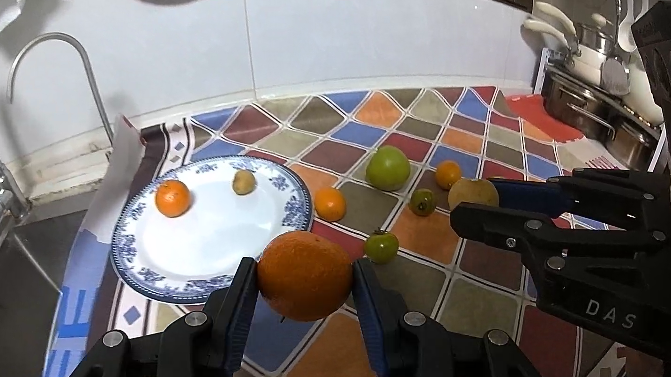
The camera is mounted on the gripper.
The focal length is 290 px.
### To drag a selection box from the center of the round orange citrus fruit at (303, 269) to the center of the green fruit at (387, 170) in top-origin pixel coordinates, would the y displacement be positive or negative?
Negative

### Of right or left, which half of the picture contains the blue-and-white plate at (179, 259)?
Left

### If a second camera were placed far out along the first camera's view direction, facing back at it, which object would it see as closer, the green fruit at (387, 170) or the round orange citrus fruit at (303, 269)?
The green fruit

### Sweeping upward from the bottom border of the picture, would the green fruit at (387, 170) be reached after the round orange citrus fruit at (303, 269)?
Yes

